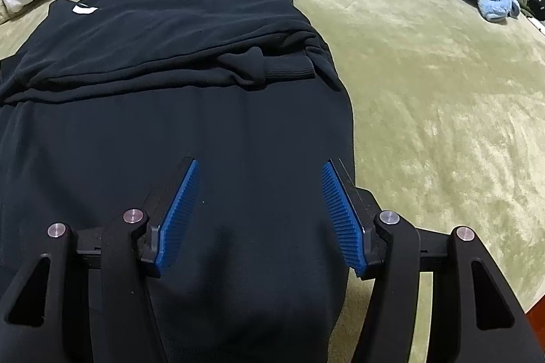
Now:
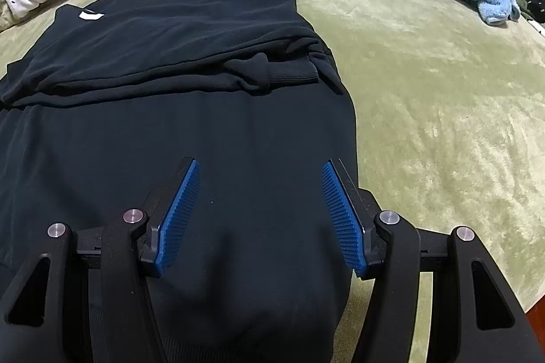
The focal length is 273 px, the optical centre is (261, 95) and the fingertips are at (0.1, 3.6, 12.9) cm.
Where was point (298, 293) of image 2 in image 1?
[293, 295]
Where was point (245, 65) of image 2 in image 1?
[239, 59]
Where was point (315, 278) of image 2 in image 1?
[309, 280]
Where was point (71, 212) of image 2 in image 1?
[65, 210]
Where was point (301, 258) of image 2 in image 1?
[295, 260]
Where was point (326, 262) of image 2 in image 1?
[324, 262]
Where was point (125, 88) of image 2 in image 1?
[117, 83]
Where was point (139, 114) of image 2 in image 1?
[131, 110]
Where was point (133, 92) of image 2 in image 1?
[125, 88]
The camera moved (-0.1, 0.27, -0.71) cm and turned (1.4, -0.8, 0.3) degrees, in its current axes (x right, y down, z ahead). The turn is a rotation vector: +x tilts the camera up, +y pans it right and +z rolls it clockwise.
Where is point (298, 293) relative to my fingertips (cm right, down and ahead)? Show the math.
Match in image 1: (293, 295)
Lens distortion: too large to triangulate
Estimated depth ~ 13.4 cm
Right of the camera ~ 2.3 cm
Down from the camera ~ 12.2 cm
From the fingertips = (right, down, depth) - fingertips = (2.3, 12.2, 13.4) - (0.1, 3.6, 12.9) = (2.2, 8.6, 0.5) cm
Between the fingers? no
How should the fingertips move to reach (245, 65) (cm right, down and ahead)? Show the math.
Match in image 1: (239, 59)
Lens distortion: small
With the camera's turn undone = (239, 59) rotated by (-1.4, 0.8, -0.3) degrees = (243, 66)
Shift in x = 243 - 245 = -2 px, too small to triangulate
Estimated depth ~ 27.5 cm
Right of the camera = (x - centre x) * depth / focal length = (245 - 261) * 27.5 / 273 = -1.6 cm
Down from the camera = (y - centre y) * depth / focal length = (65 - 95) * 27.5 / 273 = -3.0 cm
From the fingertips = (right, down, depth) - fingertips = (-1.6, -3.0, 27.5) - (0.1, 3.6, 12.9) = (-1.7, -6.6, 14.6) cm
Between the fingers? no
